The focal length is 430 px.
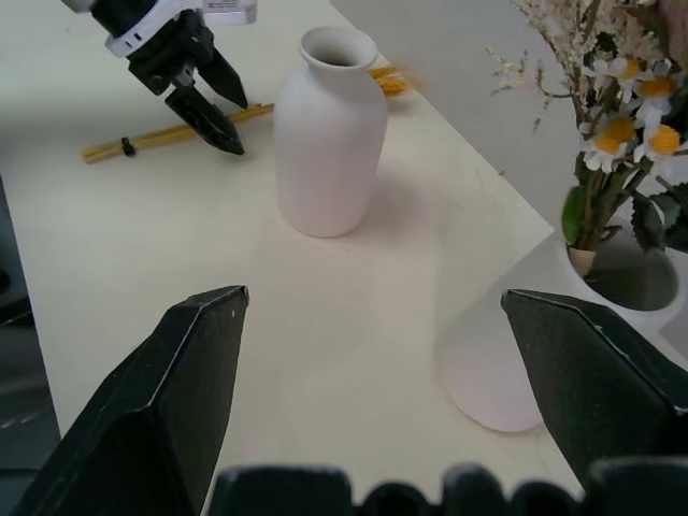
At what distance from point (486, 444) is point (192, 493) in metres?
0.26

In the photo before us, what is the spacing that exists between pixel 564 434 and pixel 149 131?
1.335 ft

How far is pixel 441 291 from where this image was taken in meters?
0.34

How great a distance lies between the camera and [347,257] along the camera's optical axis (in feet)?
1.14

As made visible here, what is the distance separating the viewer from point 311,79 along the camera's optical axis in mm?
257

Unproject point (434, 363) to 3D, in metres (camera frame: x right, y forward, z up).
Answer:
(0.068, 0.300, -0.075)

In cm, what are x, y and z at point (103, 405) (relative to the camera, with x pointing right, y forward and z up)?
(-3.2, 5.7, -2.0)

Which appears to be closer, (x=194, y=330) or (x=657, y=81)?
(x=194, y=330)

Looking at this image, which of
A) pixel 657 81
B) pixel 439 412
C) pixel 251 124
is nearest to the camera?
pixel 657 81

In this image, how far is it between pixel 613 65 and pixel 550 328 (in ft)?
0.34

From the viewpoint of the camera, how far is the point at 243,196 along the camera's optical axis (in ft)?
1.19

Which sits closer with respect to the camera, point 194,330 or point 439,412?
point 194,330

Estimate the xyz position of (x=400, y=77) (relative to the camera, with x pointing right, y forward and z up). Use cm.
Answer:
(7.1, 48.6, 20.7)

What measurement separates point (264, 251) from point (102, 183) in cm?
14.9

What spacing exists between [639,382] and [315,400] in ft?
0.77

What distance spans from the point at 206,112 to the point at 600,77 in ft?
0.96

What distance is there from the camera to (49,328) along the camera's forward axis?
27.4 centimetres

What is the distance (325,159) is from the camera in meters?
0.28

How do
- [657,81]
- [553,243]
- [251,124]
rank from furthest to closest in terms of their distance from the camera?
[251,124] → [553,243] → [657,81]

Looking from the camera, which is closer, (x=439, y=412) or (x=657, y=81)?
(x=657, y=81)

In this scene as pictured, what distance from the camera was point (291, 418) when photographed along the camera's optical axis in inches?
10.45

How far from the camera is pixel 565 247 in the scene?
0.19 metres

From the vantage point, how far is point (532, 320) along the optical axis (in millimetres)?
91
